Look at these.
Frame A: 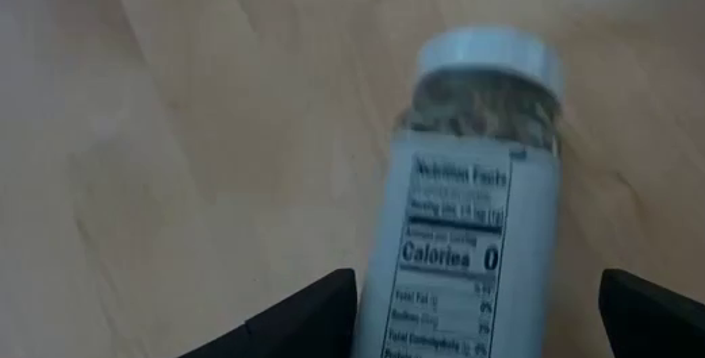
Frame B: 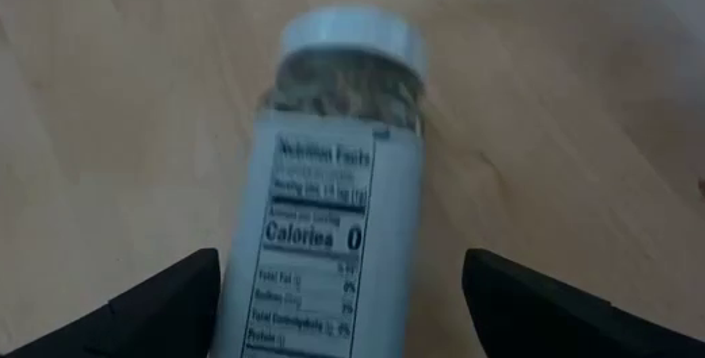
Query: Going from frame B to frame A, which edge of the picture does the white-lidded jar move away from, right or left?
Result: Left.
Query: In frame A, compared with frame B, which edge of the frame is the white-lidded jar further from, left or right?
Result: Left.
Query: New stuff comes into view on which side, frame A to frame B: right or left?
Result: Right.
